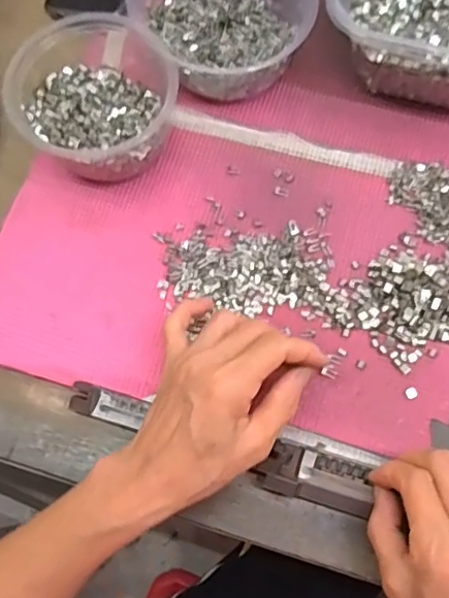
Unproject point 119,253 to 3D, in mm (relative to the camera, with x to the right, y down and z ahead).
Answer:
(-76, -32, 436)

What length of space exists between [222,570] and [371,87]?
46.7cm

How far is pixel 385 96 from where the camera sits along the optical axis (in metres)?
0.471

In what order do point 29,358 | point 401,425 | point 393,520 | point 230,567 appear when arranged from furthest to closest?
point 230,567 → point 29,358 → point 401,425 → point 393,520

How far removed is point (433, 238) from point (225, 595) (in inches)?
15.56

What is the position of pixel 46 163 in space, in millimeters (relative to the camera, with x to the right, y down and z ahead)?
(-134, -102, 471)

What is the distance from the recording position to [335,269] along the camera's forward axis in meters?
0.418

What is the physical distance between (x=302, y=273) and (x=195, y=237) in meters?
0.084

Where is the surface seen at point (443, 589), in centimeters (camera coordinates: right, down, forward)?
(11.1, 14.7, 27.1)

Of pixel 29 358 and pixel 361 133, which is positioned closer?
pixel 29 358

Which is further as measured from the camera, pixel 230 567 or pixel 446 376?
pixel 230 567

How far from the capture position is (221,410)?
31.1cm

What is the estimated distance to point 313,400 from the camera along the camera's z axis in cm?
38.5

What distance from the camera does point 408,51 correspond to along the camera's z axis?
428 mm

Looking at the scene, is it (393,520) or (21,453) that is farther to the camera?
(21,453)

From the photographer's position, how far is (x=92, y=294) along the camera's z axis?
1.398 ft

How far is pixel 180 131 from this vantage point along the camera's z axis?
0.476m

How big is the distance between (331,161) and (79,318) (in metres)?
0.224

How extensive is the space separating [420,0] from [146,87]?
230mm

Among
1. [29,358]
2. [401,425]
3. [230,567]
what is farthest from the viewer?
[230,567]

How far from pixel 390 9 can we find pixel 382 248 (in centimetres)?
19.1

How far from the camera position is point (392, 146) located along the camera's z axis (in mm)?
458

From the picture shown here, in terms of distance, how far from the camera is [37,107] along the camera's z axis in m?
0.434
